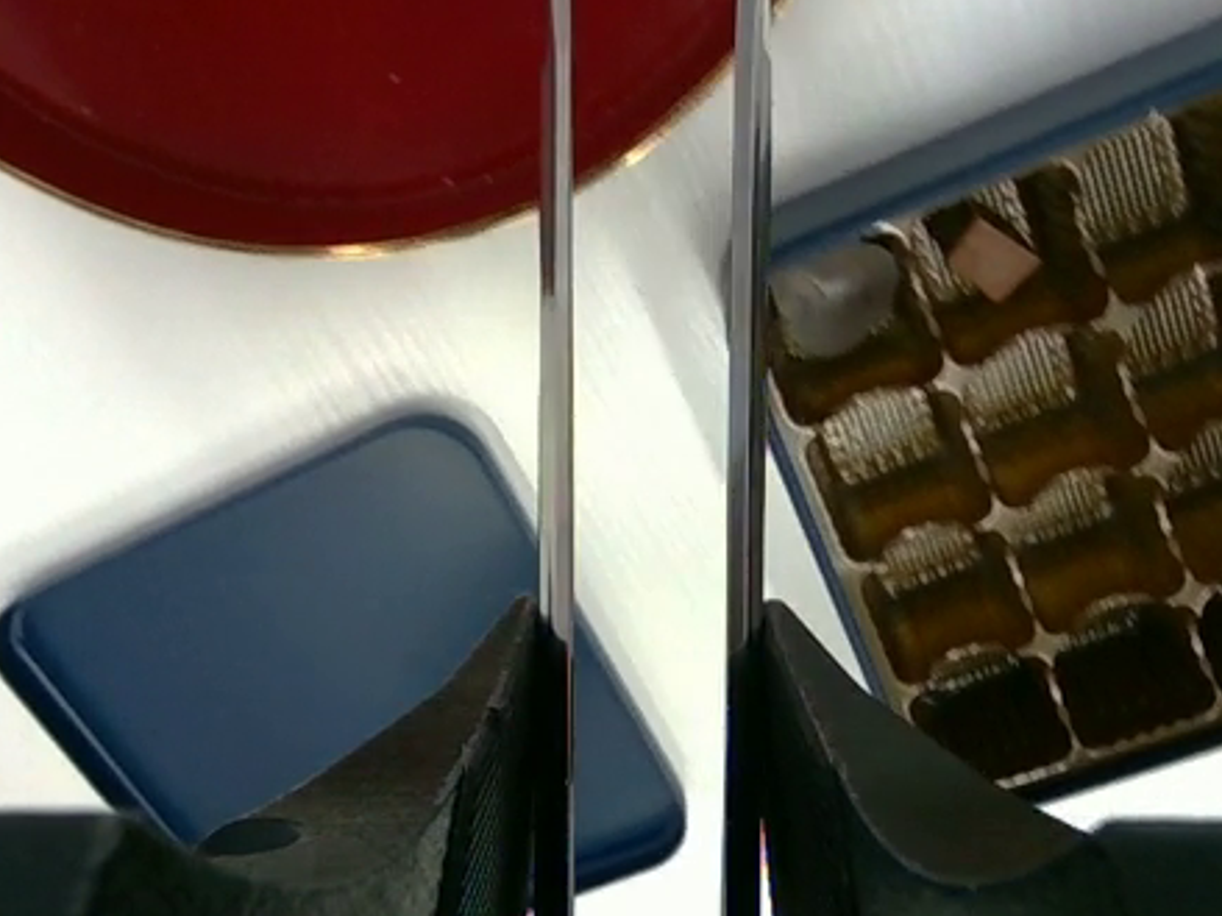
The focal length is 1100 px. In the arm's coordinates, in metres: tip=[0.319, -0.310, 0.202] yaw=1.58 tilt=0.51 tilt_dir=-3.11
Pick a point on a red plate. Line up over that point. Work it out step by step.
Red plate: pixel (260, 32)
Going straight down, the gripper lands at: (661, 323)
Error right in the picture ≈ -0.107 m
Error up in the picture ≈ 0.080 m
Picture right, in the arm's axes = (cos(yaw), sin(yaw)) = (cos(1.58), sin(1.58)) = (-0.009, 1.000)
Picture up, in the arm's axes = (-sin(yaw), cos(yaw)) = (-1.000, -0.009)
Move = error right × picture right + error up × picture up = -0.107 × (-0.009, 1.000) + 0.080 × (-1.000, -0.009) = (-0.079, -0.108) m
Target = tip + move = (0.319, -0.310) + (-0.079, -0.108) = (0.240, -0.418) m
Length of the move = √((-0.079)² + (-0.108)²) = 0.134 m
Lined up before moving (within 0.02 m)? 0.134 ≥ 0.02, so no
